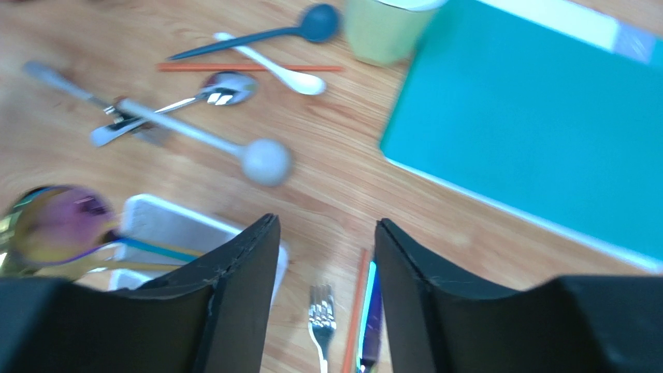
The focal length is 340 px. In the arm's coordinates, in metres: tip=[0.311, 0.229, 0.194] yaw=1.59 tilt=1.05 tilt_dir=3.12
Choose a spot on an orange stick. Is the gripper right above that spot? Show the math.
Orange stick: pixel (350, 345)
Going straight down, the gripper lands at: (315, 234)
Error right in the image ≈ 0.033 m
Error up in the image ≈ -0.105 m
Image right, in the arm's axes = (cos(yaw), sin(yaw)) = (cos(1.59), sin(1.59)) = (-0.019, 1.000)
Image up, in the arm's axes = (-sin(yaw), cos(yaw)) = (-1.000, -0.019)
Move = error right × image right + error up × image up = 0.033 × (-0.019, 1.000) + (-0.105) × (-1.000, -0.019) = (0.104, 0.035) m
Goal = tip + move = (0.311, 0.229) + (0.104, 0.035) = (0.415, 0.264) m
Length of the move = √(0.104² + 0.035²) = 0.110 m
Lined up (within 0.02 m)? 0.110 ≥ 0.02, so no
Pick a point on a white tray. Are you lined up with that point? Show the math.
White tray: pixel (157, 221)
Going straight down, the gripper lands at: (315, 234)
Error right in the image ≈ -0.099 m
Error up in the image ≈ 0.004 m
Image right, in the arm's axes = (cos(yaw), sin(yaw)) = (cos(1.59), sin(1.59)) = (-0.019, 1.000)
Image up, in the arm's axes = (-sin(yaw), cos(yaw)) = (-1.000, -0.019)
Move = error right × image right + error up × image up = -0.099 × (-0.019, 1.000) + 0.004 × (-1.000, -0.019) = (-0.002, -0.099) m
Goal = tip + move = (0.311, 0.229) + (-0.002, -0.099) = (0.309, 0.130) m
Length of the move = √((-0.002)² + (-0.099)²) = 0.099 m
Lined up (within 0.02 m)? 0.099 ≥ 0.02, so no
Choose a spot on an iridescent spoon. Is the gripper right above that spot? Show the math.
Iridescent spoon: pixel (58, 223)
Going straight down, the gripper lands at: (315, 234)
Error right in the image ≈ -0.121 m
Error up in the image ≈ 0.000 m
Image right, in the arm's axes = (cos(yaw), sin(yaw)) = (cos(1.59), sin(1.59)) = (-0.019, 1.000)
Image up, in the arm's axes = (-sin(yaw), cos(yaw)) = (-1.000, -0.019)
Move = error right × image right + error up × image up = -0.121 × (-0.019, 1.000) + 0.000 × (-1.000, -0.019) = (0.002, -0.121) m
Goal = tip + move = (0.311, 0.229) + (0.002, -0.121) = (0.313, 0.108) m
Length of the move = √(0.002² + (-0.121)²) = 0.121 m
Lined up (within 0.02 m)? 0.121 ≥ 0.02, so no
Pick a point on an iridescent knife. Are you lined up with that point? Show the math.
Iridescent knife: pixel (371, 314)
Going straight down, the gripper lands at: (315, 234)
Error right in the image ≈ 0.054 m
Error up in the image ≈ -0.076 m
Image right, in the arm's axes = (cos(yaw), sin(yaw)) = (cos(1.59), sin(1.59)) = (-0.019, 1.000)
Image up, in the arm's axes = (-sin(yaw), cos(yaw)) = (-1.000, -0.019)
Move = error right × image right + error up × image up = 0.054 × (-0.019, 1.000) + (-0.076) × (-1.000, -0.019) = (0.075, 0.055) m
Goal = tip + move = (0.311, 0.229) + (0.075, 0.055) = (0.386, 0.284) m
Length of the move = √(0.075² + 0.055²) = 0.093 m
Lined up (within 0.02 m)? 0.093 ≥ 0.02, so no
